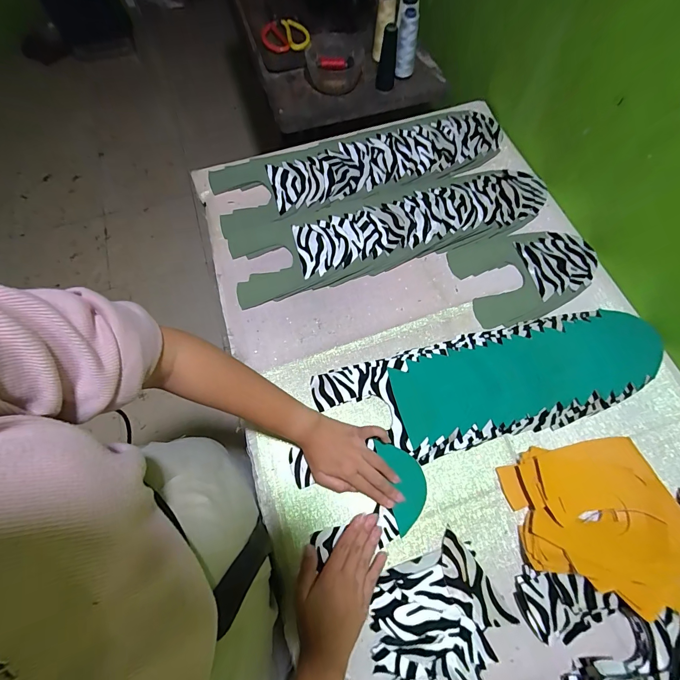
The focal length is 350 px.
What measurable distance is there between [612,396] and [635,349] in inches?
3.05

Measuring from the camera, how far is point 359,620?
14.88 inches

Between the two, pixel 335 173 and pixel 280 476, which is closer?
pixel 280 476

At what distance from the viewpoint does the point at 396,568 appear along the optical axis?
42.2 centimetres

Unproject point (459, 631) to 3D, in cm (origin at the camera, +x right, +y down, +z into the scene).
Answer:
(13.2, 32.1, 38.3)

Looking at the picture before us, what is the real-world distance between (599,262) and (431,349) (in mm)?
323

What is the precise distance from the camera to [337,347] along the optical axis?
1.761 feet

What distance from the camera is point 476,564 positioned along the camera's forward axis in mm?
419

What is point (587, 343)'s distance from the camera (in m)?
0.504

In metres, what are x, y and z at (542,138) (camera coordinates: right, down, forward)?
(0.361, -0.358, 0.619)

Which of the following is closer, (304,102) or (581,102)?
(581,102)

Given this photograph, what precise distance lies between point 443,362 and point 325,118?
1.916 ft

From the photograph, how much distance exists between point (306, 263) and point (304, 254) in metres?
0.018

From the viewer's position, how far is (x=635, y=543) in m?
0.398

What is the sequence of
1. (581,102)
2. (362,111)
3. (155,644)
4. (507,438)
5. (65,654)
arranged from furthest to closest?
(362,111) → (581,102) → (507,438) → (155,644) → (65,654)

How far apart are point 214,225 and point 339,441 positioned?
0.438 metres

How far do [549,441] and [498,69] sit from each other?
26.94 inches

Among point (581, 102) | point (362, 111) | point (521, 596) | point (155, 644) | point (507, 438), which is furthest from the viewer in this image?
point (362, 111)

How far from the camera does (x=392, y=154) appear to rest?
670mm

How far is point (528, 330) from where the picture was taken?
52.7cm

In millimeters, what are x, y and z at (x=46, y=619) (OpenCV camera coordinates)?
(-137, 130, 162)

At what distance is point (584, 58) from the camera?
20.15 inches

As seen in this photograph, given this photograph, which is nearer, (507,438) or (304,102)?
(507,438)
